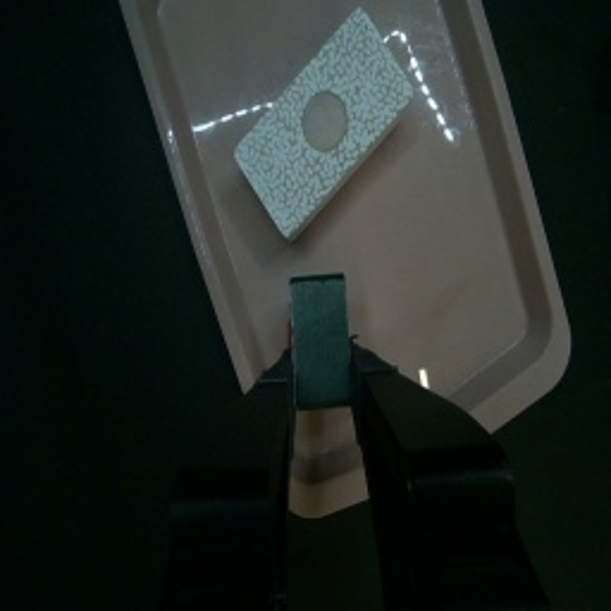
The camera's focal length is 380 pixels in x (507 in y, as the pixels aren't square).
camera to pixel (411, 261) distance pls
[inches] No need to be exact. approximately 7 in
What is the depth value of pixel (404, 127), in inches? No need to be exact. approximately 7 in
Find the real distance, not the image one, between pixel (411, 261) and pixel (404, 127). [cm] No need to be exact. approximately 5 cm
